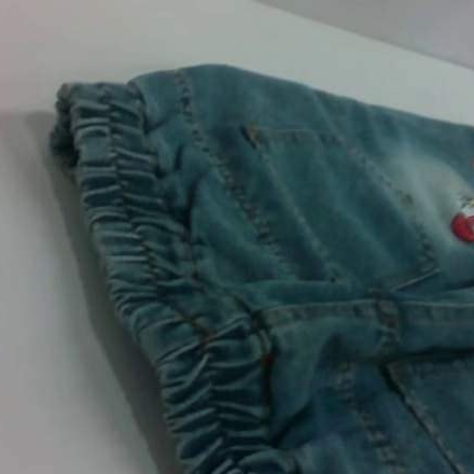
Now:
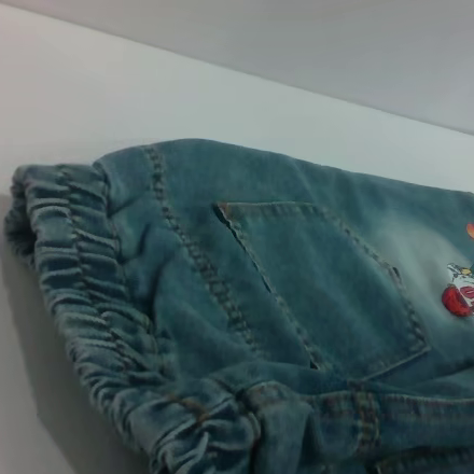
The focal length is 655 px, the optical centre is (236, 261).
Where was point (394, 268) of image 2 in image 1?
[407, 196]
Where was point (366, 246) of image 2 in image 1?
[381, 174]
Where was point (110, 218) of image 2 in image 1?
[147, 135]
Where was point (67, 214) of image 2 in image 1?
[107, 133]
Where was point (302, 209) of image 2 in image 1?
[320, 137]
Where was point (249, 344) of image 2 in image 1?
[277, 256]
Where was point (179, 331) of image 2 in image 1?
[213, 241]
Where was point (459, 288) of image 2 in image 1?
[467, 216]
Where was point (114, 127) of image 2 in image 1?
[142, 53]
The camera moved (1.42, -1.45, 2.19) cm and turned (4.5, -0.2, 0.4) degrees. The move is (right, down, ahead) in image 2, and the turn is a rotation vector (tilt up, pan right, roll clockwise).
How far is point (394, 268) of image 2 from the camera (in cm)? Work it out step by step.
Same point in image 1: (407, 196)
Lens distortion: small
Without the rotation = (407, 196) rotated by (-4.5, 0.2, -0.4) degrees = (408, 246)
Shift in y = 246 − 268 = -22 px
Pixels from centre = 246 − 261 = -15 px
Depth = (focal length × move down − pixels from centre × move ahead) / shift = (655 × (-1.45) − (-15) × 2.19) / (-22) = (-949.75 − (-32.85)) / (-22) = -916.9 / (-22) = 41.7 cm
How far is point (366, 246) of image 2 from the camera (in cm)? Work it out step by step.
Same point in image 1: (381, 174)
Lens distortion: small
Without the rotation = (381, 174) rotated by (-4.5, 0.2, -0.4) degrees = (382, 225)
Shift in y = 225 − 246 = -21 px
Pixels from centre = 225 − 261 = -36 px
Depth = (focal length × move down − pixels from centre × move ahead) / shift = (655 × (-1.45) − (-36) × 2.19) / (-21) = (-949.75 − (-78.84)) / (-21) = -870.91 / (-21) = 41.5 cm
